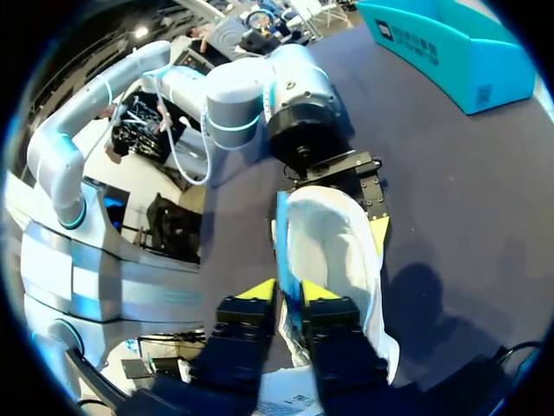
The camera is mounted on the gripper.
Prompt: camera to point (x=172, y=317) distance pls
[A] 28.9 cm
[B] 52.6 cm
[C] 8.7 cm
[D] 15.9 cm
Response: B

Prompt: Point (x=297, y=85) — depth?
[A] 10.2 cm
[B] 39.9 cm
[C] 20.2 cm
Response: C

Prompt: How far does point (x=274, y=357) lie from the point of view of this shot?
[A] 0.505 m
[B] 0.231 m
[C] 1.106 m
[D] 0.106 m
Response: B

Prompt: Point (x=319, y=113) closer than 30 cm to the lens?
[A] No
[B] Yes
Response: B

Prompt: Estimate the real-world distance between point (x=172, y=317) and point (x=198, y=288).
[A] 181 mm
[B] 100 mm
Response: A

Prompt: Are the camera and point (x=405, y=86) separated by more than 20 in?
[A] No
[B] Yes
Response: A

